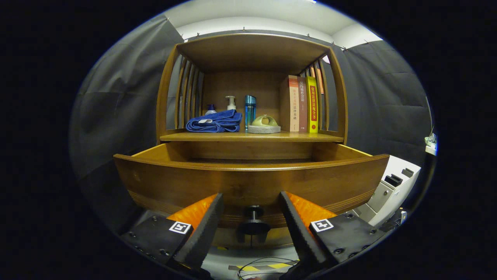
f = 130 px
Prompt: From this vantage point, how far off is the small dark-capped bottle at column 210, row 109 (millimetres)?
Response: approximately 603 mm

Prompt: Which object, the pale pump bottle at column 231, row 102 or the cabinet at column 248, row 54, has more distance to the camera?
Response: the pale pump bottle

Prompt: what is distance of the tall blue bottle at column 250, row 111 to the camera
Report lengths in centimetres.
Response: approximately 59.8 cm

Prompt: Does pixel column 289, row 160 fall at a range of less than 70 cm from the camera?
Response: yes

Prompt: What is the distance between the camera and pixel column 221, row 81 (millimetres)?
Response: approximately 612 mm

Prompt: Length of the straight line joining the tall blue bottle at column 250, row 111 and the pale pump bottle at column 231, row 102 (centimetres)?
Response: approximately 11.3 cm

